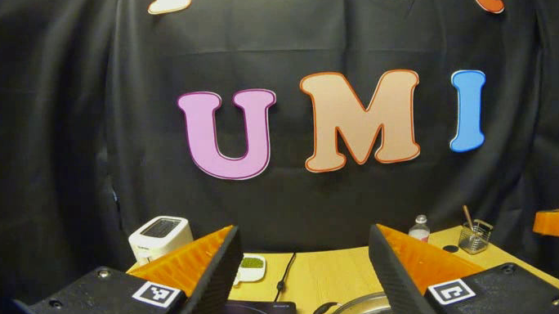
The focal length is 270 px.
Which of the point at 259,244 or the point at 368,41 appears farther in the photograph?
the point at 259,244

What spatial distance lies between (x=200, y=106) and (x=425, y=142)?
666 mm

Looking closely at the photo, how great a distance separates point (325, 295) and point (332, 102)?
1.884 ft

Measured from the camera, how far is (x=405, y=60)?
0.630m

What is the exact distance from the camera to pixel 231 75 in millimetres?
703

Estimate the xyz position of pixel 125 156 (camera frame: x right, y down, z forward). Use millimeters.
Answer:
(-510, 20, 764)

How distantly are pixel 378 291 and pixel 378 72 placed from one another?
664mm

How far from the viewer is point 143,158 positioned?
30.83 inches

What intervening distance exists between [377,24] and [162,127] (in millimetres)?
740

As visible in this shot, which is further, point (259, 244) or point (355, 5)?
point (259, 244)

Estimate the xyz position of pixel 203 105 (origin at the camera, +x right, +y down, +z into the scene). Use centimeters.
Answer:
(-22.1, -16.3, 72.1)

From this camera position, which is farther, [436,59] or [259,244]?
[259,244]

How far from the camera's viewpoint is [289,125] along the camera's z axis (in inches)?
27.91

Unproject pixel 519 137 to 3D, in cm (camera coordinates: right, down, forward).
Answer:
(81.5, -2.7, 61.7)

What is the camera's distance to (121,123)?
750mm

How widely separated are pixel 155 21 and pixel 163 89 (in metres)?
0.280

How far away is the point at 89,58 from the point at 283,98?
26.92 inches

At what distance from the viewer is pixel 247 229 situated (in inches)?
31.36

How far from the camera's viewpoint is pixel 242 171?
0.749 metres

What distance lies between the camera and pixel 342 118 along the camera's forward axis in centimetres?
68.2

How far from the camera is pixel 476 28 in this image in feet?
1.837
